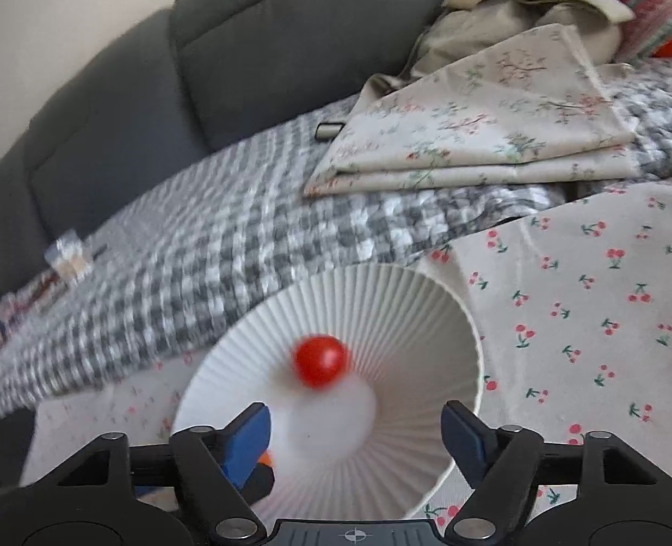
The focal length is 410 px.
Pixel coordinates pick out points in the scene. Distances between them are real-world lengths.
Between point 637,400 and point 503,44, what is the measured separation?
0.400 m

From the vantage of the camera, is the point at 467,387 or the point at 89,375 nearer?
the point at 467,387

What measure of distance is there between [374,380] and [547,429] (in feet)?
0.384

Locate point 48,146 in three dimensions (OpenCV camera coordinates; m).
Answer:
(-0.807, -0.376, 0.894)

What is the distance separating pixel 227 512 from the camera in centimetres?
5.9

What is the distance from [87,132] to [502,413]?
1.067 m

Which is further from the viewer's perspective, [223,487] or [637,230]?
[637,230]

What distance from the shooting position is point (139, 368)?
1.331 ft

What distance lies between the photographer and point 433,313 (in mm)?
242

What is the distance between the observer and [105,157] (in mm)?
855

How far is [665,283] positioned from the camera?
192 mm

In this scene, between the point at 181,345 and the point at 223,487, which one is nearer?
the point at 223,487

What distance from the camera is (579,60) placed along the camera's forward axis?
1.082 feet

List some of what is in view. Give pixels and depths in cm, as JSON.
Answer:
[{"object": "sofa", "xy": [302, 18], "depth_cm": 67.3}, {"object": "cherry-print cloth", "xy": [628, 317], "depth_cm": 19.9}]

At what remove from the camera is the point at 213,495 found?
6.4 cm

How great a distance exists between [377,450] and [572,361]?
12.7 centimetres

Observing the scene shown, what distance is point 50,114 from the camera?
2.916 feet

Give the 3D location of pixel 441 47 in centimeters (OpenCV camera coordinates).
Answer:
(14.0, -31.8, 49.1)
